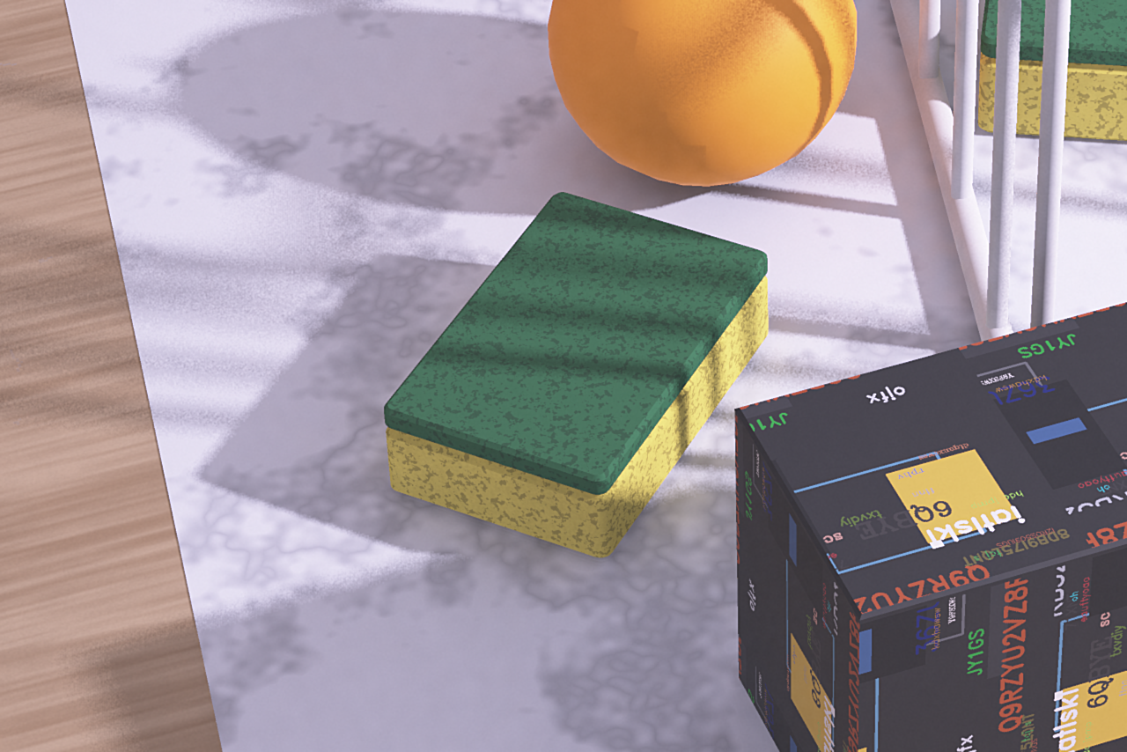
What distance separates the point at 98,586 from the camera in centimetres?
92.1

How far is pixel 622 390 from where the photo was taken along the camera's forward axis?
0.924 metres

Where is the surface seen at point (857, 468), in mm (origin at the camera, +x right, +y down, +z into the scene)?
(59, 18, 823)

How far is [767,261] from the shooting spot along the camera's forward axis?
3.144 ft

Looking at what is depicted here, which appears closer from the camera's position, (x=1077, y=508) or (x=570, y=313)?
(x=1077, y=508)

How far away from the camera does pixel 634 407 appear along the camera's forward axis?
91.9 cm

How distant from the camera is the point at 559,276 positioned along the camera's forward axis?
3.130 feet

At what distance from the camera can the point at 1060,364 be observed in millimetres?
844

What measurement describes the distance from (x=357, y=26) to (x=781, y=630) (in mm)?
285

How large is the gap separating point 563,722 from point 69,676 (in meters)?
0.110

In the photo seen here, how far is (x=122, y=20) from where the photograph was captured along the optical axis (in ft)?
3.543

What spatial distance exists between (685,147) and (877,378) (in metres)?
0.156

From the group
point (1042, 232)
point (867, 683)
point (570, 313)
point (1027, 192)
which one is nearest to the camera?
point (867, 683)

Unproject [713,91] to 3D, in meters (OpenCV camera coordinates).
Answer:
(0.036, -0.067, 0.974)

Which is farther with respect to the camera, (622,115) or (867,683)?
(622,115)

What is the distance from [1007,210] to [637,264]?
8.7cm

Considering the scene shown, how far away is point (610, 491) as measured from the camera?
0.910 metres
